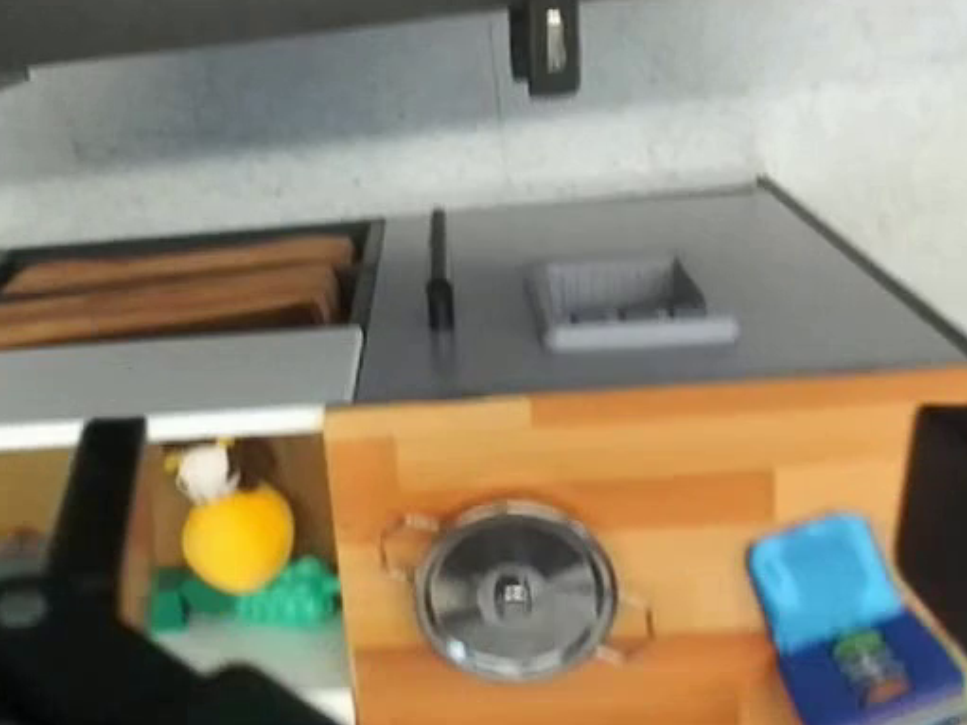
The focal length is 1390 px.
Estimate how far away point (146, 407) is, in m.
0.75
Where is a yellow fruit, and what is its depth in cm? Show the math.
Position in the image: (239, 529)
Edges: (188, 561), (292, 527)
Apparent size = sqrt((292 - 188)^2 + (561 - 527)^2) = 109 px
Real size ≈ 6.2 cm
Depth = focal length * real size / apparent size = 1390 * 6.2 / 109 = 79.1 cm
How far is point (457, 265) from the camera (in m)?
1.03
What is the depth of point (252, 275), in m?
1.05
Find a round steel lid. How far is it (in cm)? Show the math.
Position in the image: (515, 595)
Edges: (432, 551), (604, 637)
Apparent size = sqrt((604 - 432)^2 + (637 - 551)^2) = 192 px
Real size ≈ 9.9 cm
Depth = focal length * real size / apparent size = 1390 * 9.9 / 192 = 71.7 cm
